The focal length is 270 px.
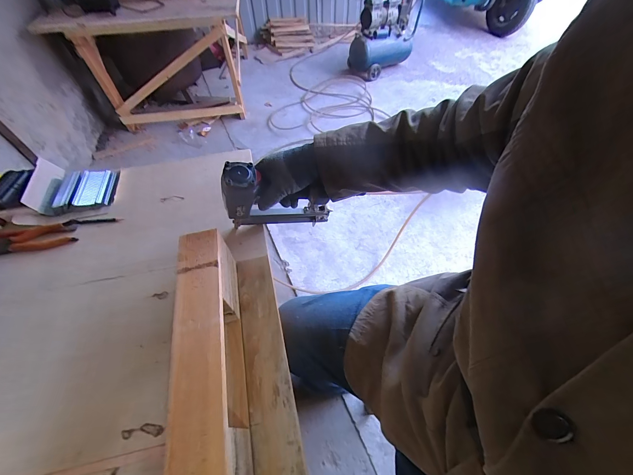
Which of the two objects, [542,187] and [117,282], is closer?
[542,187]

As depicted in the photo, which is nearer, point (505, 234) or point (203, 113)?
point (505, 234)

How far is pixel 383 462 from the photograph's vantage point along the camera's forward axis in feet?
2.63

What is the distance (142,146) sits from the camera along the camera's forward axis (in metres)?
1.57

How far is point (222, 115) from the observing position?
162.5 centimetres

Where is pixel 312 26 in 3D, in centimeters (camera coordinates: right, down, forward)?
(-2.8, -156.3, 201.9)

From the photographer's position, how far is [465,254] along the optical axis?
116.8 cm

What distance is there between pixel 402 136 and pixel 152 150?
1625 mm

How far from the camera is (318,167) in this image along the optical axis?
0.45 m

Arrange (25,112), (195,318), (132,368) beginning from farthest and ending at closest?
(25,112) → (132,368) → (195,318)

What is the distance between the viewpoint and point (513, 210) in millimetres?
215

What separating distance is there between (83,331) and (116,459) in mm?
209

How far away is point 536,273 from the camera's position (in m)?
0.20

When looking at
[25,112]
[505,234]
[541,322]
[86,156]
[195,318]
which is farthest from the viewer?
[86,156]

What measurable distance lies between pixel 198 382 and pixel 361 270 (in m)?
0.94

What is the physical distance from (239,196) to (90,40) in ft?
4.98

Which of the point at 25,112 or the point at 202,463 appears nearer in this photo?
the point at 202,463

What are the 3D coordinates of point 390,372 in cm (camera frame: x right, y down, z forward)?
(11.1, 20.3, 40.9)

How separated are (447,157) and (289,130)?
1.31 metres

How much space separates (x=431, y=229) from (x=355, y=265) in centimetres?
44.7

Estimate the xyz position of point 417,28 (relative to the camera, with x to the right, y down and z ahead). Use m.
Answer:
(0.826, -1.710, 2.226)

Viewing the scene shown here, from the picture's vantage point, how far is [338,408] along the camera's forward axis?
882 mm

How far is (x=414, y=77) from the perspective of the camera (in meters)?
2.05
